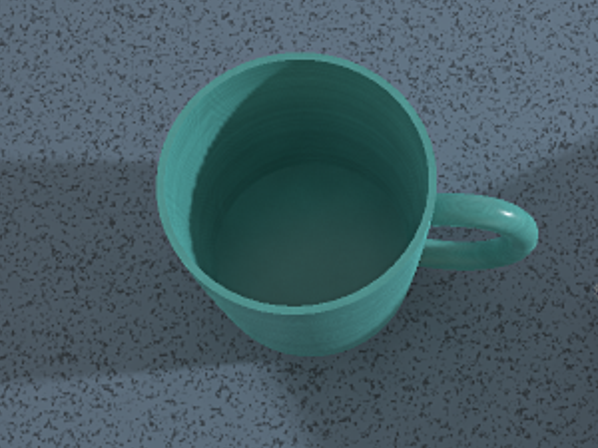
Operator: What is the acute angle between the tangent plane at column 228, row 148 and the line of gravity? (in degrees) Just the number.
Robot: 3
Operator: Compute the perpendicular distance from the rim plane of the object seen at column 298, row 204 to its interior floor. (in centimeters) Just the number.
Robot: 8
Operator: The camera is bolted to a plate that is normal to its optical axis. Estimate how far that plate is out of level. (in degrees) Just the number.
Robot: 19
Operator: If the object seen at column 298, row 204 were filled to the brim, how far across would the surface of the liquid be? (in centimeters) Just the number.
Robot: 8
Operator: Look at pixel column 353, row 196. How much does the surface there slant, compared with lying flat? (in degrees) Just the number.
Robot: 0
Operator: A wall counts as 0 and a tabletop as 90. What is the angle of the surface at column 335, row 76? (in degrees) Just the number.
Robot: 2
